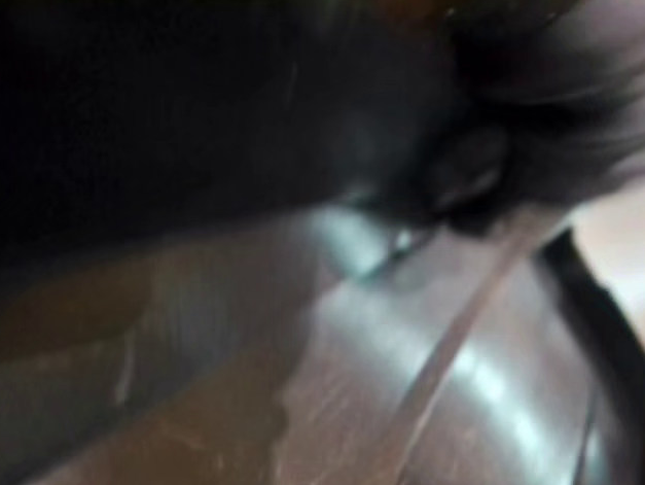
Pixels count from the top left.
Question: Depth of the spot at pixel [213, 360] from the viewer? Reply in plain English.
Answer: The camera sees the spot at pixel [213, 360] at a depth of 101 mm.

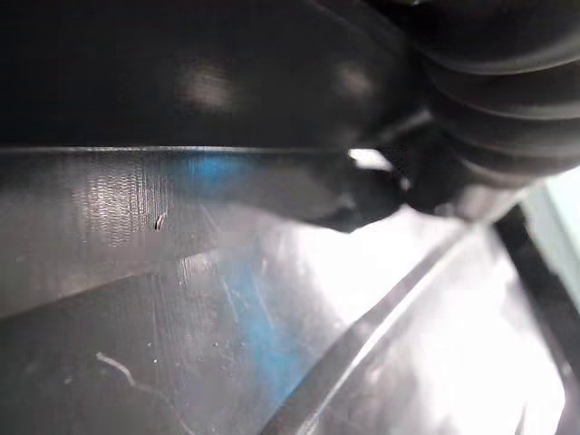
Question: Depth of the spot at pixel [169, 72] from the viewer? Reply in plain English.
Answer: The camera sees the spot at pixel [169, 72] at a depth of 77 mm.

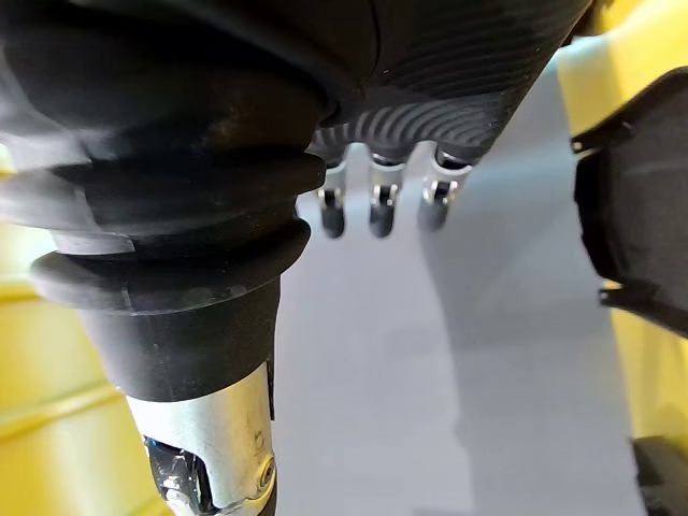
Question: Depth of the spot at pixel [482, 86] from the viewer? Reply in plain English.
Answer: The camera sees the spot at pixel [482, 86] at a depth of 78 mm.

